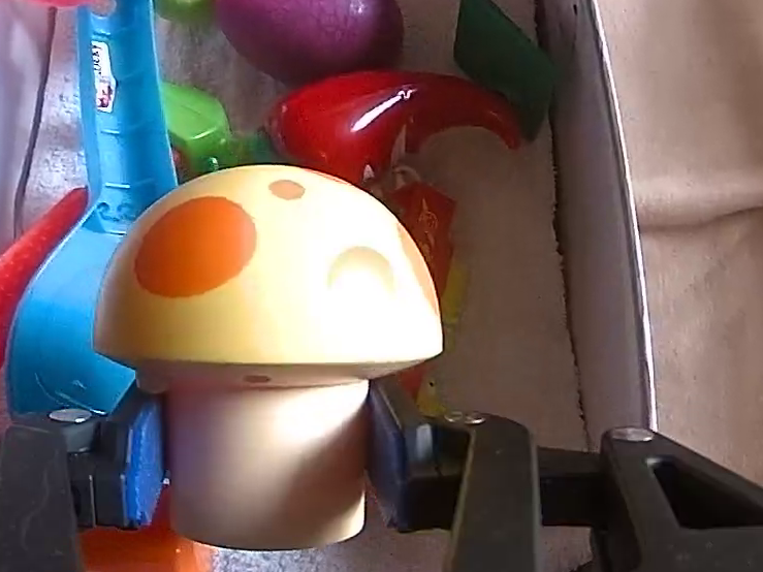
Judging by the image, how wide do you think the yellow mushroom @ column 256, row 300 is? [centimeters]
4.4
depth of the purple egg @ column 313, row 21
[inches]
9.7
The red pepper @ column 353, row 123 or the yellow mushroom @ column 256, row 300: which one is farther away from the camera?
red pepper
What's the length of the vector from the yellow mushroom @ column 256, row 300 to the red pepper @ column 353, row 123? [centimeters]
13.4
